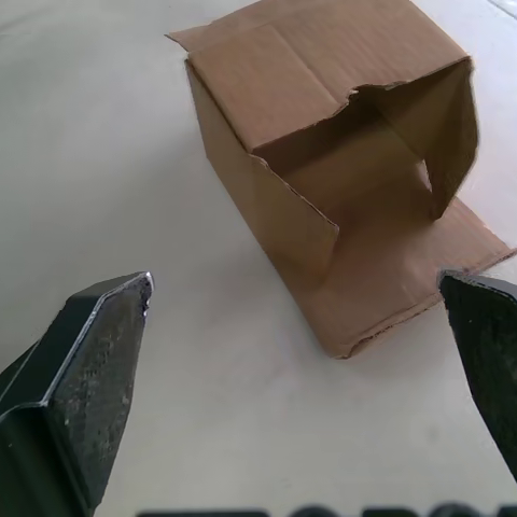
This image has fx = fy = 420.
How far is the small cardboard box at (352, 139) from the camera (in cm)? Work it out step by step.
True span ≈ 12.5 cm
Edge pixels: (238, 208), (471, 68)
Span in pixels = √((471 − 238)² + (208 − 68)²) = 272 px
Distance = focal length × true span / span in pixels = 420 × 12.5 / 272 = 19.3 cm
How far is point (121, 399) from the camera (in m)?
0.079
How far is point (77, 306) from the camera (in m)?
0.075
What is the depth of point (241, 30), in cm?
20.9
